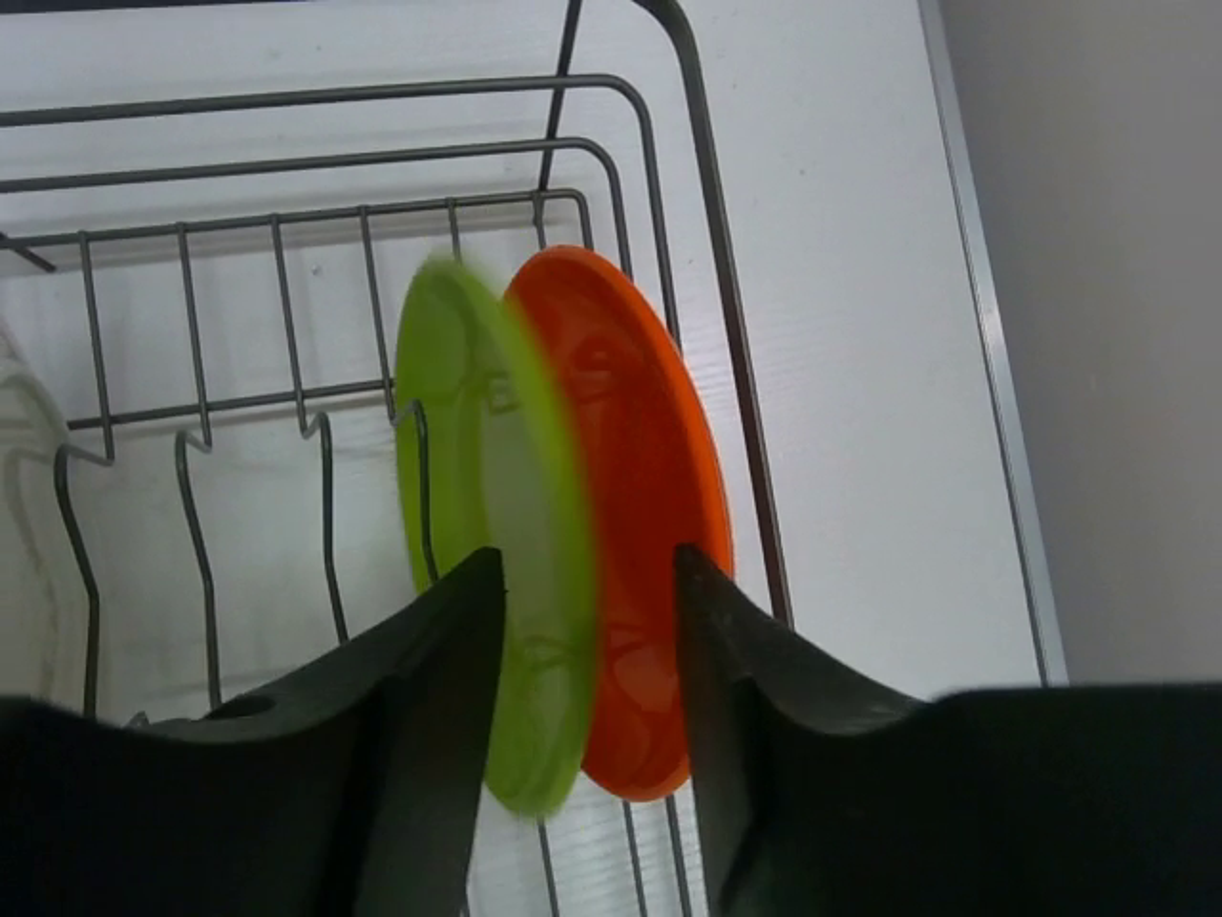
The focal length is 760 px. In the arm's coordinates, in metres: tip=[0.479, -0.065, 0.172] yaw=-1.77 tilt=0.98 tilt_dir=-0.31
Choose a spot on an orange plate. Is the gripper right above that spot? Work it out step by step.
Orange plate: at (652, 497)
Where the gripper would land: (588, 561)
Gap right in the image ≈ 0.016 m
Gap up in the image ≈ 0.013 m
Image right, in the arm's axes = (cos(yaw), sin(yaw)) = (cos(-1.77), sin(-1.77)) = (-0.198, -0.980)
Image up, in the arm's axes = (-sin(yaw), cos(yaw)) = (0.980, -0.198)
Move = gap right × image right + gap up × image up = 0.016 × (-0.198, -0.980) + 0.013 × (0.980, -0.198) = (0.010, -0.018) m
Target = tip + move = (0.479, -0.065) + (0.010, -0.018) = (0.489, -0.083) m
Distance to move = √(0.010² + (-0.018)²) = 0.021 m
Lined up (within 0.02 m)? 0.021 ≥ 0.02, so no
